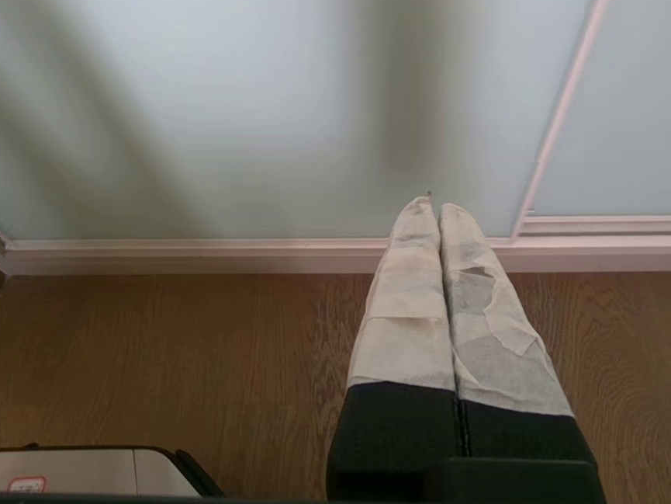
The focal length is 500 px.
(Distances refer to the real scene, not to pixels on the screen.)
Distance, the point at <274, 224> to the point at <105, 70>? Approx. 32.8 cm.
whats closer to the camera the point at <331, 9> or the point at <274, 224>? The point at <331, 9>.
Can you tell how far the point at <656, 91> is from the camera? Approx. 52.7 cm.
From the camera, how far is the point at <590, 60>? Approx. 50.0 cm.
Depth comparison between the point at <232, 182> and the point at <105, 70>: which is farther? The point at <232, 182>.
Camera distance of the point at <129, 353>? Approx. 85.9 cm.
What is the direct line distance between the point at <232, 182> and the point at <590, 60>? Approx. 48.0 cm.
